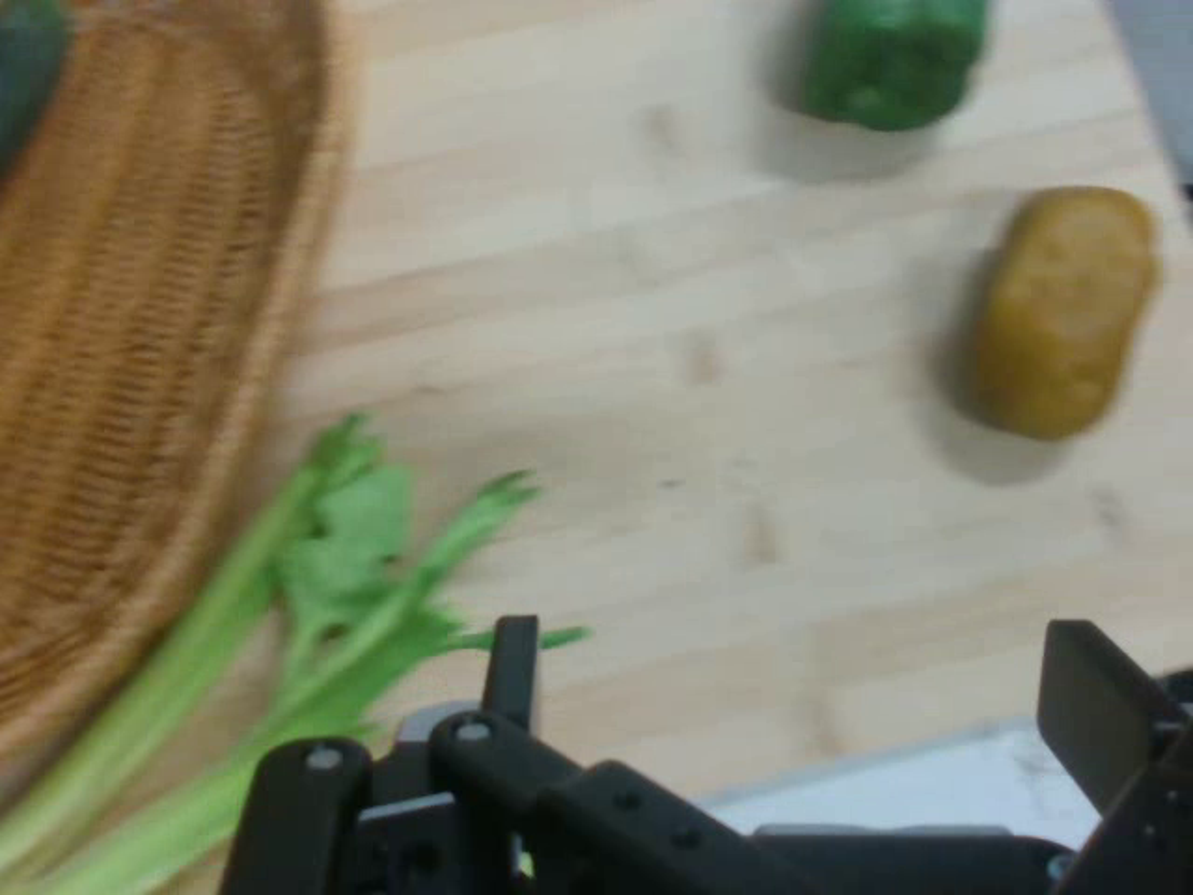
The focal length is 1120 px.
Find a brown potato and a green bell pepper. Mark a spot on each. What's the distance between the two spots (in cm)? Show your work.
Brown potato: at (1059, 308), depth ≈ 38.0 cm
Green bell pepper: at (895, 56), depth ≈ 40.5 cm
Gap across the image ≈ 10.5 cm
Depth gap = 40.5 - 38.0 = 2.5 cm
Total distance = √(gap across the image² + depth gap²) = √(10.5² + 2.5²) = 10.8 cm
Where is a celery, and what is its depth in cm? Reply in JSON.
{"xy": [336, 597], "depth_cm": 39.2}
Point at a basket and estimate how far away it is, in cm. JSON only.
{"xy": [150, 371], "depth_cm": 41.9}
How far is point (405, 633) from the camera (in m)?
0.35
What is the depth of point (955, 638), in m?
0.40
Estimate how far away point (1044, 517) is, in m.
0.41
